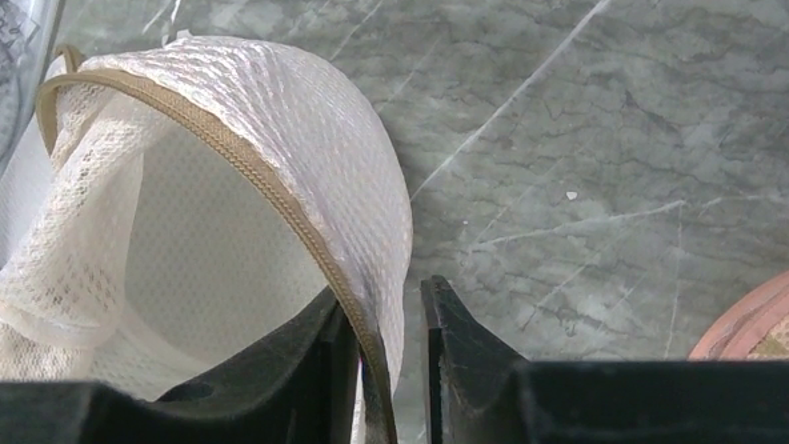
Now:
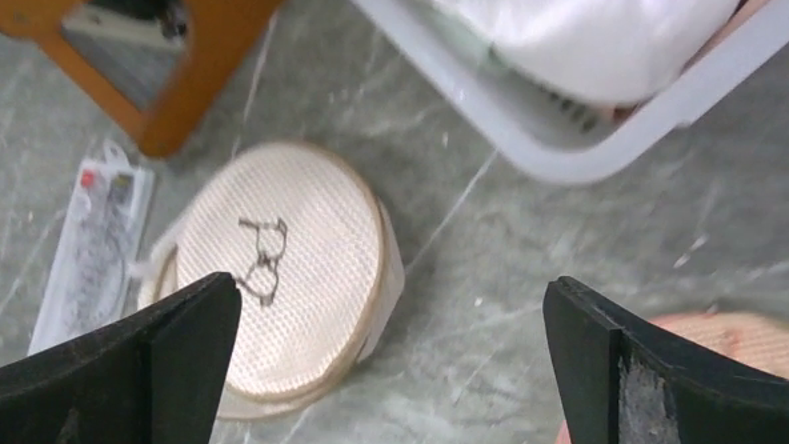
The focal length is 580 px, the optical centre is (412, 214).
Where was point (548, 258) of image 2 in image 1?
[682, 144]
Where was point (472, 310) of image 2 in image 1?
[562, 204]
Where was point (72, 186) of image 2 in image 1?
out of view
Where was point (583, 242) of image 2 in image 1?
[736, 127]
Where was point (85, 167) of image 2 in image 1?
out of view
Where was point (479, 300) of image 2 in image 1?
[572, 193]
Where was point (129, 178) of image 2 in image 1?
out of view
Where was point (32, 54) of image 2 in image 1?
out of view
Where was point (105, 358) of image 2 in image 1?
on the gripper
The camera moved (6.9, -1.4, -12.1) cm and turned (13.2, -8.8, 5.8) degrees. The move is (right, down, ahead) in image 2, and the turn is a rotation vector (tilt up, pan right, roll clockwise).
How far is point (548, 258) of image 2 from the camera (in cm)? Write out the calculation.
Same point in image 1: (682, 144)
Lens distortion: small
With the camera's turn undone = (682, 144) rotated by (-13.2, 8.8, -5.8) degrees = (795, 244)
Disparity in x = 795 - 548 = 247 px
Pixels from centre = 795 - 412 = 383 px
Depth = (focal length * move right - pixels from centre * move ahead) / disparity = (580 * 6.9 - 383 * (-12.1)) / 247 = (4002 - (-4634.3)) / 247 = 8636.3 / 247 = 35.0 cm
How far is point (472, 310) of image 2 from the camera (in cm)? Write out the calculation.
Same point in image 1: (562, 204)
Lens distortion: small
With the camera's turn undone = (562, 204) rotated by (-13.2, 8.8, -5.8) degrees = (671, 321)
Disparity in x = 671 - 472 = 199 px
Pixels from centre = 671 - 412 = 259 px
Depth = (focal length * move right - pixels from centre * move ahead) / disparity = (580 * 6.9 - 259 * (-12.1)) / 199 = (4002 - (-3133.9)) / 199 = 7135.9 / 199 = 35.9 cm
